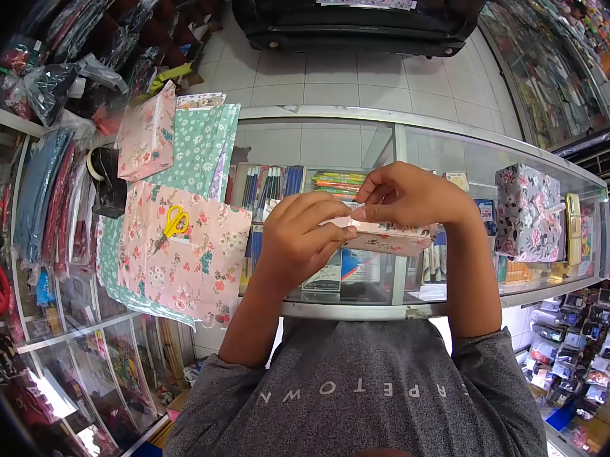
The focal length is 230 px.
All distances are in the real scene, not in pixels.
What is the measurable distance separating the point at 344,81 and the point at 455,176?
4.312ft

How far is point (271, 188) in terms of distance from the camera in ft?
2.014

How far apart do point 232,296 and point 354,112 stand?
1.295ft

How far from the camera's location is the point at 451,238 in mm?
252

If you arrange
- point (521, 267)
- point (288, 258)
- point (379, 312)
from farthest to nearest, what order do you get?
point (521, 267) → point (379, 312) → point (288, 258)

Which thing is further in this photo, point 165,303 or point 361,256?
point 361,256

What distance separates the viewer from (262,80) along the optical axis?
152.2 cm

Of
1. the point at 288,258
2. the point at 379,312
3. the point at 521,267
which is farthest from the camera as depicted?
the point at 521,267

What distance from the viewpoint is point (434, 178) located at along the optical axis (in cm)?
22.9

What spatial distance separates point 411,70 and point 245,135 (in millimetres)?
1392

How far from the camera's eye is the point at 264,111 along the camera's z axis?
401 millimetres

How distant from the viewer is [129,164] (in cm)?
35.4

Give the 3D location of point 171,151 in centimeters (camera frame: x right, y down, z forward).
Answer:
(-27.1, -15.3, 40.0)

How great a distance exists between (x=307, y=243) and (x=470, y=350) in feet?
0.928

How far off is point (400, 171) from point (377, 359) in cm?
23.3

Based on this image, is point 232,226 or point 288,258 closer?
point 288,258

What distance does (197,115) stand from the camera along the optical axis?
1.342ft

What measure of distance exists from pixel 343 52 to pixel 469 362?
2.019 metres

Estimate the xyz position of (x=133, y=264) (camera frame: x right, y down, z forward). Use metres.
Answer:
(-0.371, 0.077, 0.400)

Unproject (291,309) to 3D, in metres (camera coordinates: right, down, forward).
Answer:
(-0.024, 0.136, 0.376)

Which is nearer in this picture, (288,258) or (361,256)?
(288,258)

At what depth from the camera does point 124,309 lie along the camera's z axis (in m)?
0.897

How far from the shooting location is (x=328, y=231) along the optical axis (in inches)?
10.32
